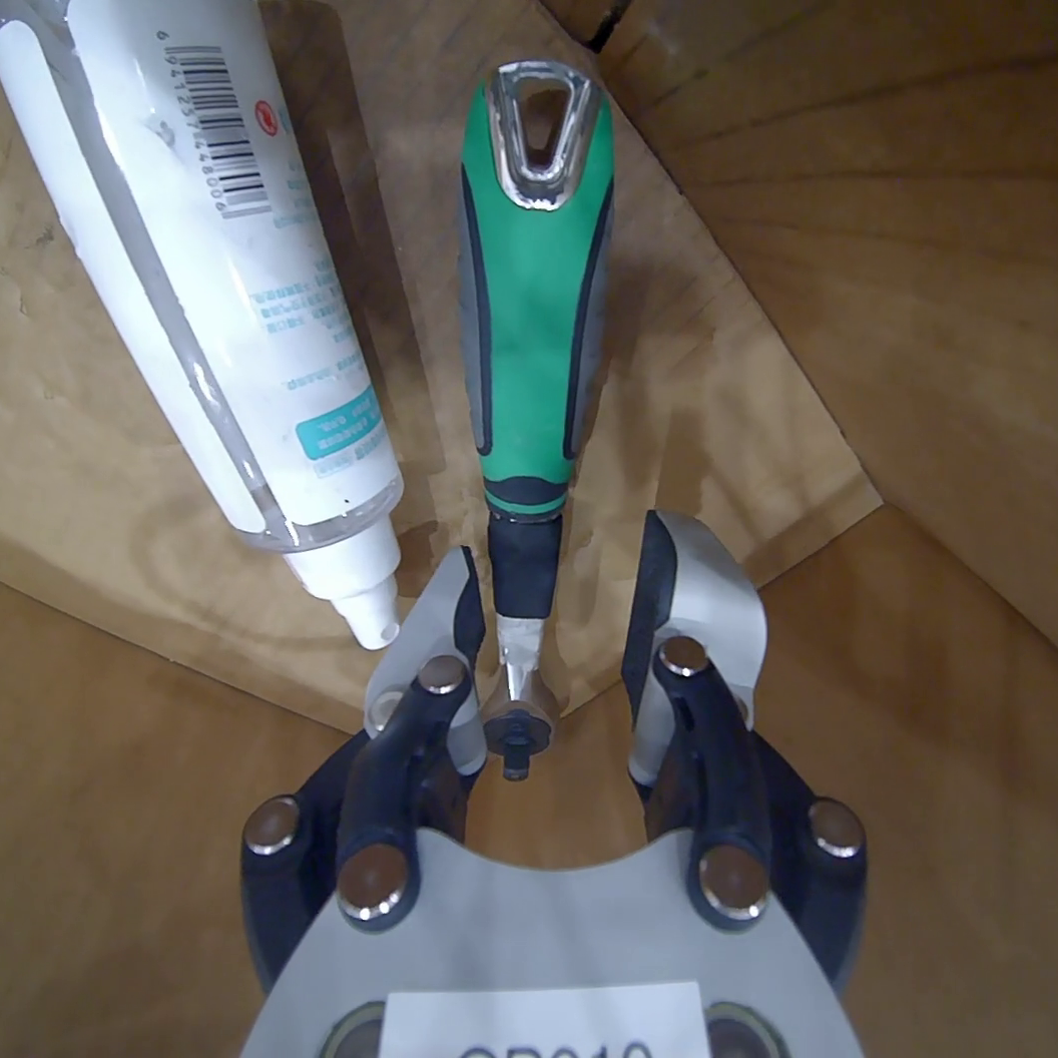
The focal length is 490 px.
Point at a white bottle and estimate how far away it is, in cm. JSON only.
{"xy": [152, 119], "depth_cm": 6.1}
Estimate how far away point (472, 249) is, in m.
0.085
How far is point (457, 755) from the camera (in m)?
0.082
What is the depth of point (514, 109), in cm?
6.9
